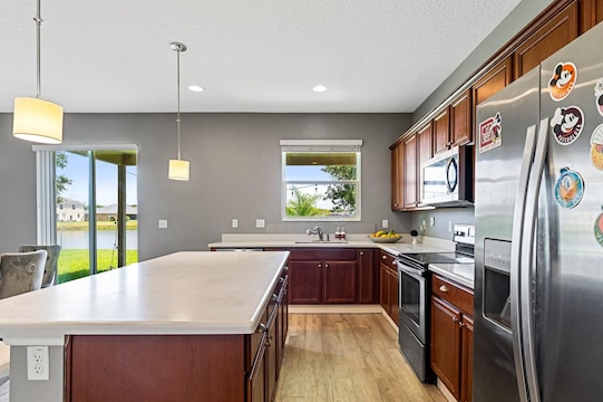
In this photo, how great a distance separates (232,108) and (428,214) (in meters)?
3.00

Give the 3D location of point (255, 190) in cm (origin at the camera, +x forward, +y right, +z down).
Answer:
(486, -67, -15)

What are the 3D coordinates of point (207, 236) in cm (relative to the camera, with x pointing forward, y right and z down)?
(483, -137, 52)

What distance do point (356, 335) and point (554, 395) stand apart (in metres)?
2.51

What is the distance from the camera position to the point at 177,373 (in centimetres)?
104

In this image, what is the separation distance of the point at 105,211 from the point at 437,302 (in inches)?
189

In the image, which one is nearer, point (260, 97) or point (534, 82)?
point (534, 82)

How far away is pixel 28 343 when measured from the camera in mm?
1069

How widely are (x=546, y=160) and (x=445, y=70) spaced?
9.07 feet

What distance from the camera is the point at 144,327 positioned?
1018 millimetres

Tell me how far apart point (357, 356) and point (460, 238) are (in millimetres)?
1474

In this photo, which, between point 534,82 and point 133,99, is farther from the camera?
point 133,99

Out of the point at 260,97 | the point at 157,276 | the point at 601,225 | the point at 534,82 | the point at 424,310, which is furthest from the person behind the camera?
the point at 260,97

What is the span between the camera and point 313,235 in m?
4.82

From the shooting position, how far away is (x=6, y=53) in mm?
3007

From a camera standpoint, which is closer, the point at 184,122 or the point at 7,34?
the point at 7,34

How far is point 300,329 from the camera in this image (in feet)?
11.6

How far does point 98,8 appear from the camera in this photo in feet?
7.80

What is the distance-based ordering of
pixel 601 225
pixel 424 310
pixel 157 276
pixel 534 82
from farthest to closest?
pixel 424 310 → pixel 157 276 → pixel 534 82 → pixel 601 225

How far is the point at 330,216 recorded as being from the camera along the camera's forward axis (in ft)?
16.1

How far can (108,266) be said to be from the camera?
5022 mm

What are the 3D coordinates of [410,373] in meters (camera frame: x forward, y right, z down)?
(2.55, 0.85, 1.34)

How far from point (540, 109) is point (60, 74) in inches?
165
